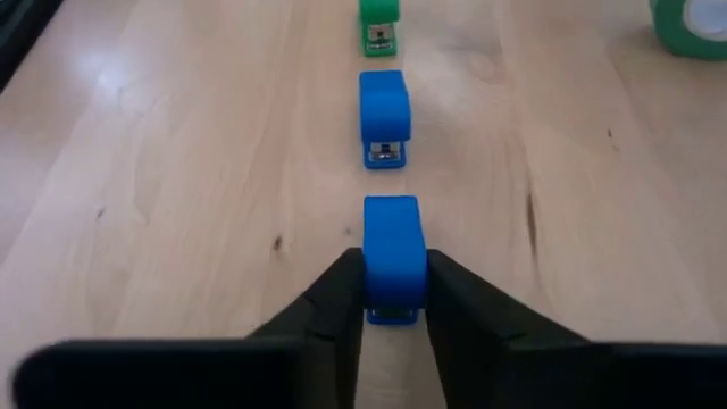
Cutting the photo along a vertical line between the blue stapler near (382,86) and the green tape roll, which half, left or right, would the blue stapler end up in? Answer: left
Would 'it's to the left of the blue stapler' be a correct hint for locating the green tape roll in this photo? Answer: no
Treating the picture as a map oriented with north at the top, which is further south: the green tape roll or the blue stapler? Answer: the blue stapler
